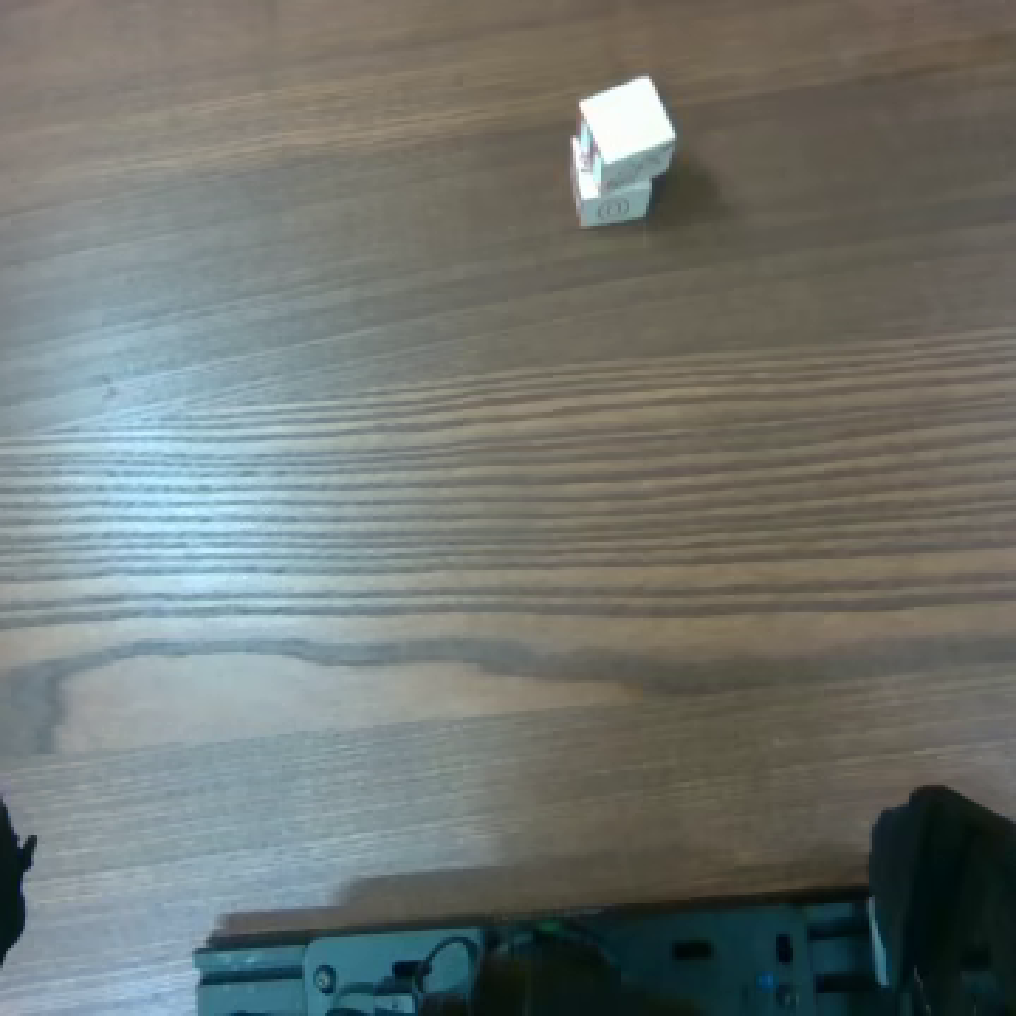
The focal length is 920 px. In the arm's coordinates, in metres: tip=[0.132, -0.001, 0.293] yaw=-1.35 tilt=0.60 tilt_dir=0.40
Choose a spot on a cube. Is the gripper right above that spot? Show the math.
Cube: pixel (622, 128)
Going straight down, the gripper lands at: (543, 684)
Gap right in the image: about 0.032 m
Gap up in the image: about 0.219 m
Image right, in the arm's axes = (cos(yaw), sin(yaw)) = (cos(-1.35), sin(-1.35)) = (0.219, -0.976)
Image up, in the arm's axes = (-sin(yaw), cos(yaw)) = (0.976, 0.219)
Move = gap right * image right + gap up * image up = 0.032 * (0.219, -0.976) + 0.219 * (0.976, 0.219) = (0.221, 0.017) m
New position = tip + move = (0.132, -0.001) + (0.221, 0.017) = (0.353, 0.016) m
Length of the move = sqrt(0.221^2 + 0.017^2) = 0.222 m
Lined up (within 0.02 m)? 0.222 >= 0.02, so no
